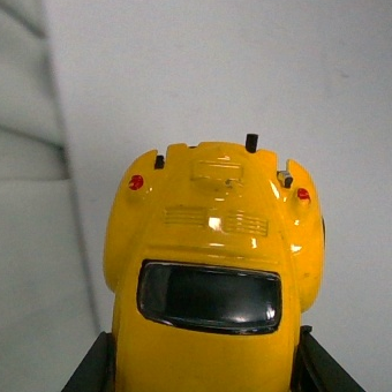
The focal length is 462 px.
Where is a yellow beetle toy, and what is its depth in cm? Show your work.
Pixel: (212, 314)
Edges: (114, 318), (300, 318)
Span in pixels = 300 − 114 = 186 px
True span ≈ 3.5 cm
Distance = focal length × true span ÷ span in pixels = 462 × 3.5 ÷ 186 = 8.7 cm
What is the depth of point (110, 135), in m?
0.291
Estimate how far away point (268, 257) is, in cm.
8.4
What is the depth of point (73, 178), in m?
0.308
